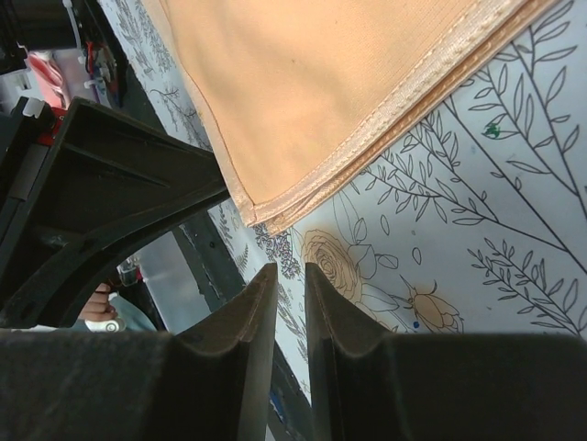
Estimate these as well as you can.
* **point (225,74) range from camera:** 16.9 centimetres
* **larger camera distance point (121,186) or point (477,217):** Point (121,186)
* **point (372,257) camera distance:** 14.0 centimetres
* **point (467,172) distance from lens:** 9.7 centimetres
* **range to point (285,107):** 14.4 centimetres
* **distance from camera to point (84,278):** 18.2 centimetres
